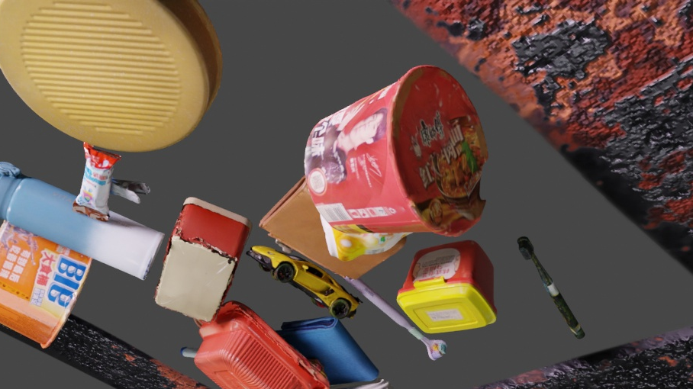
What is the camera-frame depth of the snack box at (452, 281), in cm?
74.6
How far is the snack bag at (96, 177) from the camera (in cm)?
78.7
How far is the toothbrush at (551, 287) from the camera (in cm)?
76.3
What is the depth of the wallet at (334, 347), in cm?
98.6
